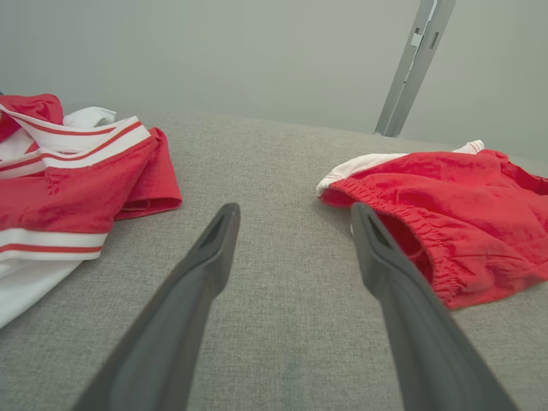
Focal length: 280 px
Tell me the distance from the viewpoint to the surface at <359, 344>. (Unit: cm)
17.1 centimeters.
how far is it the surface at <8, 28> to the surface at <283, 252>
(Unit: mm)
824 millimeters.
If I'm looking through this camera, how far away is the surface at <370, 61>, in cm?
64.4 centimeters.
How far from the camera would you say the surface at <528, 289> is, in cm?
21.3 centimeters.
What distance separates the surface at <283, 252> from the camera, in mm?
214 millimeters.
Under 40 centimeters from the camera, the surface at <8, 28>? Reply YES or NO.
NO.
